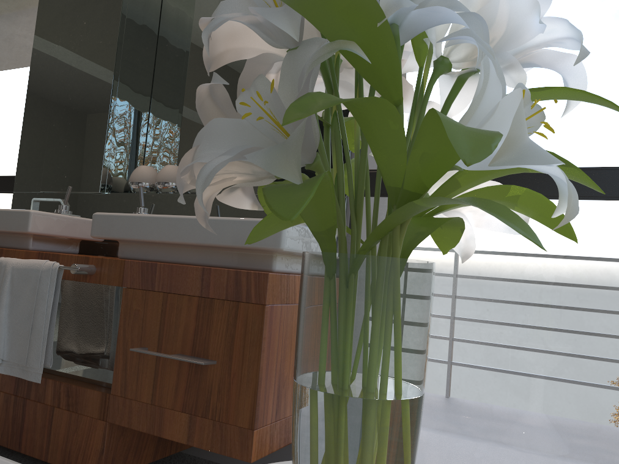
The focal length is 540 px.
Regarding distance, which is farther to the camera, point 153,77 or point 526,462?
point 526,462

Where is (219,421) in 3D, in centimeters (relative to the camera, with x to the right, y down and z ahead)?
(-24, 50, 143)

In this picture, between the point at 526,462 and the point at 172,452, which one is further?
the point at 526,462

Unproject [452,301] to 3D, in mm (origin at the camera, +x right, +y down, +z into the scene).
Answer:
(1910, 924, 7258)

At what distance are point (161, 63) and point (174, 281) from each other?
146 cm

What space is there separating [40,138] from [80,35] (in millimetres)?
530

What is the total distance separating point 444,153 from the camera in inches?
18.2

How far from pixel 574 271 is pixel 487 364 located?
0.88m

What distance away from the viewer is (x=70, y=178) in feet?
8.09

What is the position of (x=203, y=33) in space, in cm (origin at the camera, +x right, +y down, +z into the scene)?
(-10, -19, 52)

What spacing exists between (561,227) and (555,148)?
11.9ft

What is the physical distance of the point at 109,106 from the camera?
2398 mm

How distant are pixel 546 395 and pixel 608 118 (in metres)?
1.95

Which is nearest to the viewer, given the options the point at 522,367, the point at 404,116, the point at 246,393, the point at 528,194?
the point at 528,194

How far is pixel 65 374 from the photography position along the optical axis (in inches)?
70.2

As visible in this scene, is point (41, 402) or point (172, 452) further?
point (172, 452)

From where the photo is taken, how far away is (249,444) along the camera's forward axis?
54.4 inches

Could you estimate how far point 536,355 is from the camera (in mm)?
3689

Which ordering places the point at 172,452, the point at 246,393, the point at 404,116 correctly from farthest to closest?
1. the point at 404,116
2. the point at 172,452
3. the point at 246,393

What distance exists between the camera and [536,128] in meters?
0.52

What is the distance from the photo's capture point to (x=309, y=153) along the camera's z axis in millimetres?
518

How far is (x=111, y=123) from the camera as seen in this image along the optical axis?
241 centimetres

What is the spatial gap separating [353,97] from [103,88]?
203cm
